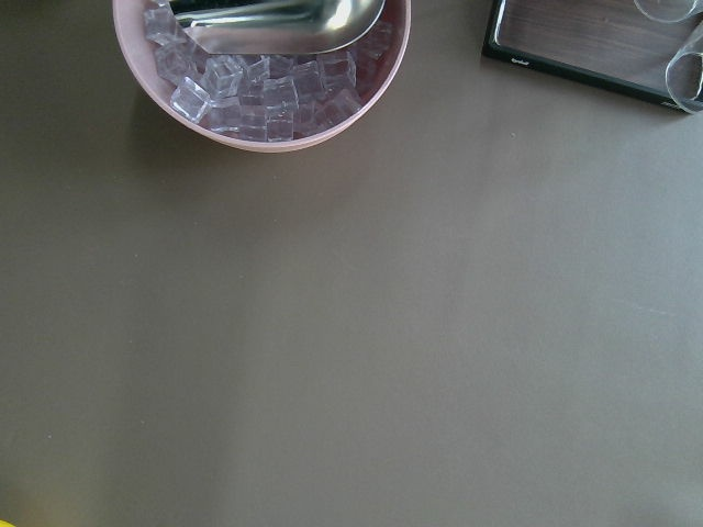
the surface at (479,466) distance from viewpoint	42.0cm.
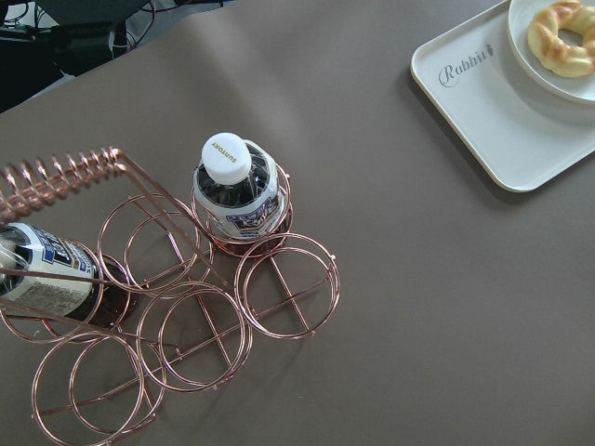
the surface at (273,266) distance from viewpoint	47.2cm.
